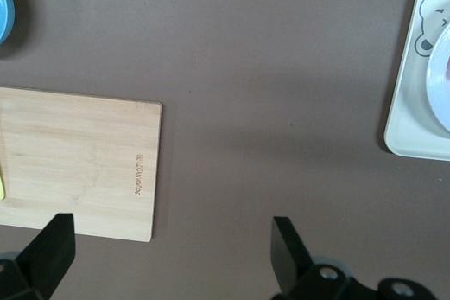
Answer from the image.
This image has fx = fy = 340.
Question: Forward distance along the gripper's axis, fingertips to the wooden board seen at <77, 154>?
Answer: Looks like 36.6 centimetres.

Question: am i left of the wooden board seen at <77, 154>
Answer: No

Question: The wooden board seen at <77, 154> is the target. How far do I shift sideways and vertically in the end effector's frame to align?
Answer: Move the gripper 17.7 centimetres to the left and 4.3 centimetres down.

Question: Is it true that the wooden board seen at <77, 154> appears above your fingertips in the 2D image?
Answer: Yes.

